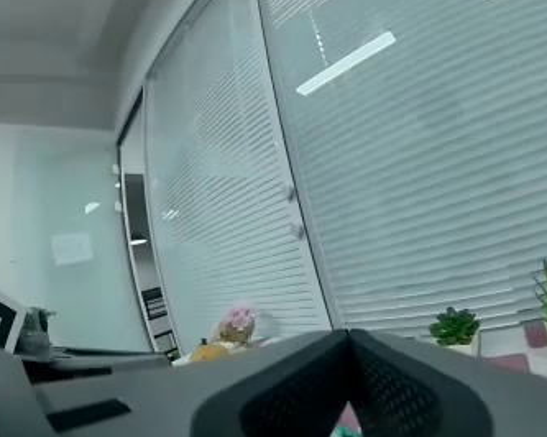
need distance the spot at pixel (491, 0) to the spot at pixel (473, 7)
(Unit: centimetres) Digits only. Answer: 3.9
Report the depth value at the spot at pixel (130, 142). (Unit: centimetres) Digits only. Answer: 223.4
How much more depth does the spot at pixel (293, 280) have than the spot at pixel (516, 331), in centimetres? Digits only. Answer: 41.0
